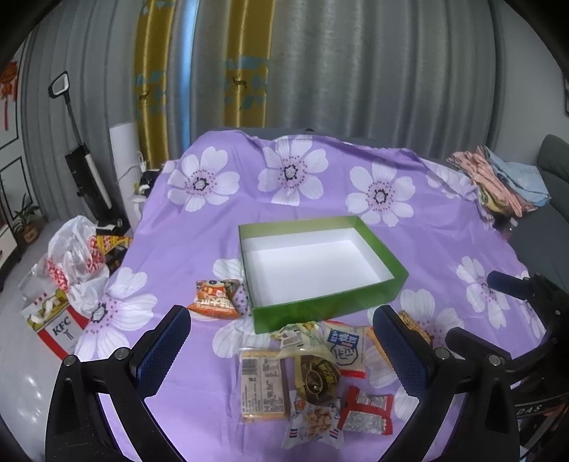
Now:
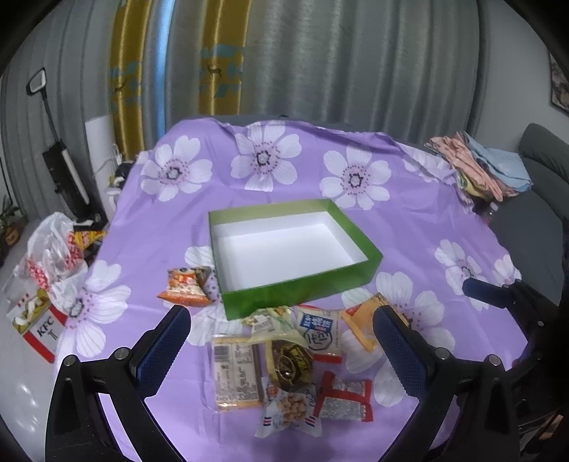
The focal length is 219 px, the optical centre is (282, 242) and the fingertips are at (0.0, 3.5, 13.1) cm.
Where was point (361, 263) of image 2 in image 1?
[387, 281]
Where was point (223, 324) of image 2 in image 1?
[251, 337]
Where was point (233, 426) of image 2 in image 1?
[257, 437]
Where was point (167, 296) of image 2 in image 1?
[196, 308]
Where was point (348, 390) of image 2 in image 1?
[371, 404]
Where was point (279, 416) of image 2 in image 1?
[305, 428]
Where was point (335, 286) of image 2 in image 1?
[361, 303]
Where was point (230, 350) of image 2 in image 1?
[258, 363]
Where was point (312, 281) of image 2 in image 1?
[339, 298]
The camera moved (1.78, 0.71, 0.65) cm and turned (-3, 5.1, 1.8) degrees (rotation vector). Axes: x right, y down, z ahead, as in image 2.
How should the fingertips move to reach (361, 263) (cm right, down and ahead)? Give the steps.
In image 1: (387, 281)
Lens distortion: small
Corrected for the turn = (387, 281) rotated by (3, -5.1, -1.8) degrees = (364, 265)
Parallax in x = 364 − 361 = 3 px, too small to triangulate
Depth ≈ 33.2 cm
Right of the camera ≈ 12.6 cm
Down from the camera ≈ 3.4 cm
From the fingertips = (right, down, depth) − fingertips = (12.6, 3.4, 33.2) − (0.0, 3.5, 13.1) = (12.6, -0.1, 20.1) cm
Between the fingers? no
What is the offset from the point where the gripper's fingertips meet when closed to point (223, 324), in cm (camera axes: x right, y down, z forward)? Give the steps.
In image 1: (251, 337)
Lens distortion: too large to triangulate
Depth ≈ 30.5 cm
Right of the camera ≈ -8.9 cm
Down from the camera ≈ 12.3 cm
From the fingertips = (right, down, depth) − fingertips = (-8.9, 12.3, 30.5) − (0.0, 3.5, 13.1) = (-8.9, 8.8, 17.4) cm
Between the fingers? no
